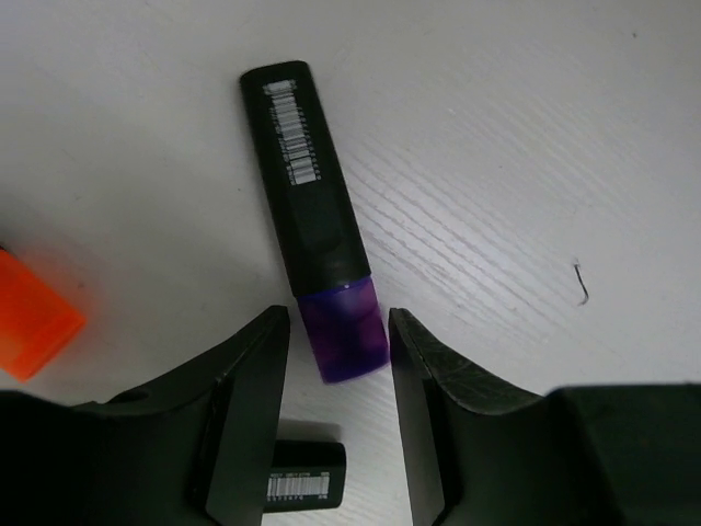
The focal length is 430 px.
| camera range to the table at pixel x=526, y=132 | 6 inches |
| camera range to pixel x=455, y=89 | 6 inches |
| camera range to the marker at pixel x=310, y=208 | 5 inches |
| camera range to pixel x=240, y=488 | 4 inches |
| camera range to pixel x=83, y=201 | 5 inches |
